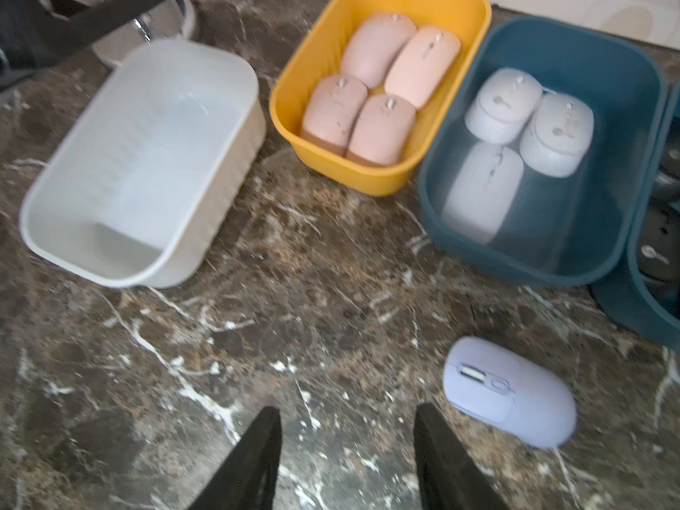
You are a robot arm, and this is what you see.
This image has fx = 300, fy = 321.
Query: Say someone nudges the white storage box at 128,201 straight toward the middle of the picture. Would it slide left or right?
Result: Right.
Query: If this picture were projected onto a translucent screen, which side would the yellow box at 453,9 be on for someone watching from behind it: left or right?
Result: Left.
